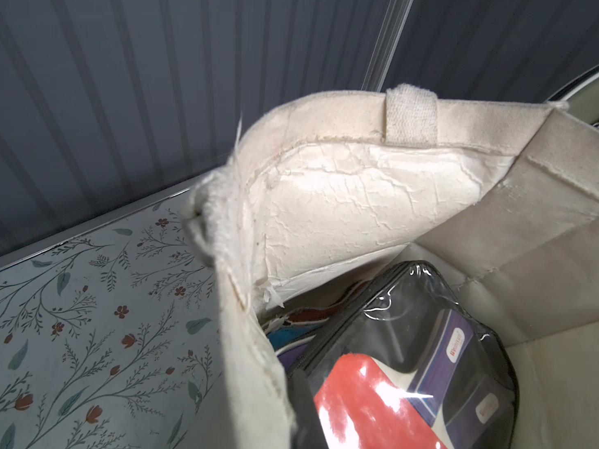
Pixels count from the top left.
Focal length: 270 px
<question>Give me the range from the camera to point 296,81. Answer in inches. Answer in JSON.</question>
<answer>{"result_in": 22.5}</answer>
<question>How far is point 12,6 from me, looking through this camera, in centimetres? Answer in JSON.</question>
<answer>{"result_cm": 25.3}</answer>
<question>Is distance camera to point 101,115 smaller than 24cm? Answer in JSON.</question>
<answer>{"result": false}</answer>
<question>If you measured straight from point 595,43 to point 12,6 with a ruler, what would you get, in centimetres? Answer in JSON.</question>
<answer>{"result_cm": 79.4}</answer>
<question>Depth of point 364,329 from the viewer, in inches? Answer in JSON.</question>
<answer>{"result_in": 8.2}</answer>
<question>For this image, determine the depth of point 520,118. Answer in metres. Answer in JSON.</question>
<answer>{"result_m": 0.159}</answer>
